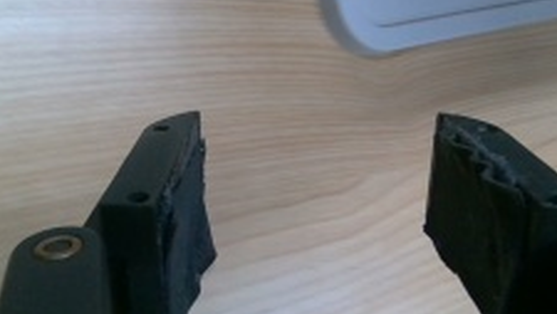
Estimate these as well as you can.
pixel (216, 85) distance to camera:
0.189 m.
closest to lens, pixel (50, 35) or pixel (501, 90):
Pixel (50, 35).
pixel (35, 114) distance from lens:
0.160 m.
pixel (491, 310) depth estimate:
0.085 m.
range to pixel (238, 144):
0.194 m.
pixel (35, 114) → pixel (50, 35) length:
0.025 m.
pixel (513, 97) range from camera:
0.263 m.
